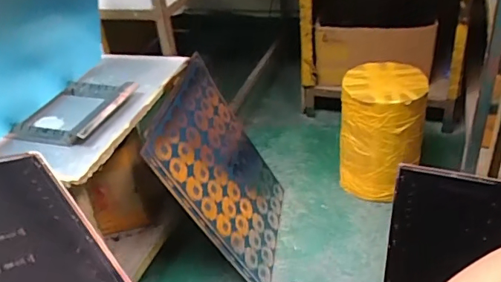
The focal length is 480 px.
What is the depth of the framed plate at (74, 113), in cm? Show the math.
Edges: (10, 133), (138, 84)
Actual size ≈ 27.3 cm
Size in the image = √((138 − 10)² + (133 − 84)²) = 137 px
Distance from the camera = focal length × actual size ÷ size in the image = 480 × 27.3 ÷ 137 = 95.6 cm
